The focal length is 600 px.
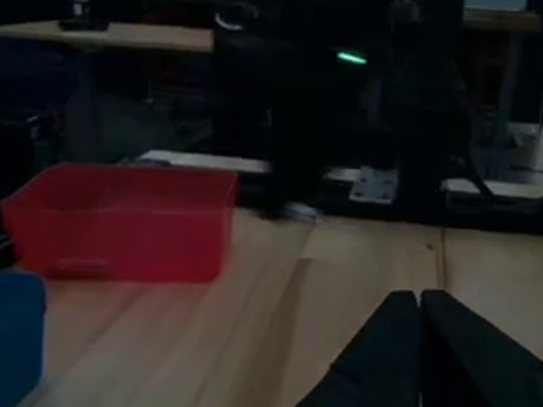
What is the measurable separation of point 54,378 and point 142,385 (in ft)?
0.195

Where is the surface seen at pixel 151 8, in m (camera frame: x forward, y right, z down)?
(4.028, -0.748, -1.250)

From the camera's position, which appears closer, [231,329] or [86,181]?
[231,329]

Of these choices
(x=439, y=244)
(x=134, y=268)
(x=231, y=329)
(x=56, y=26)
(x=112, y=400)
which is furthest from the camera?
(x=56, y=26)

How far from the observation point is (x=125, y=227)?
0.526 metres

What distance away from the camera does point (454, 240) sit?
63.3 centimetres

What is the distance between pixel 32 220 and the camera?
528mm

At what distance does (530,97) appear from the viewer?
327.8cm

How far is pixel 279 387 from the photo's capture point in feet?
1.342

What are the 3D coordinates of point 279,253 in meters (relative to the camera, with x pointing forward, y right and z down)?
(0.603, 0.010, 0.050)

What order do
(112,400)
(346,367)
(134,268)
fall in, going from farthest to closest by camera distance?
(134,268)
(112,400)
(346,367)

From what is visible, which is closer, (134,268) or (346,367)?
(346,367)

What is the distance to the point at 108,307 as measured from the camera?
51.1 centimetres

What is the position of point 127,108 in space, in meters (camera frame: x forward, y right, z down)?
(4.122, -0.917, -0.617)

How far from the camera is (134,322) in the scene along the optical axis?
489 mm

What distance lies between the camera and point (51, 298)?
0.525m

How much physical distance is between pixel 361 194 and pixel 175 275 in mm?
262

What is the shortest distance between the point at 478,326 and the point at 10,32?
3378 millimetres

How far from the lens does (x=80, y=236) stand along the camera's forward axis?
53.1cm

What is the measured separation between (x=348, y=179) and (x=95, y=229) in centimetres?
34.4

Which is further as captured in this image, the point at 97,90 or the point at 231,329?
the point at 97,90

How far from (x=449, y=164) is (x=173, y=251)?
31.9 centimetres

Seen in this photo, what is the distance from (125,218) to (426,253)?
292 millimetres
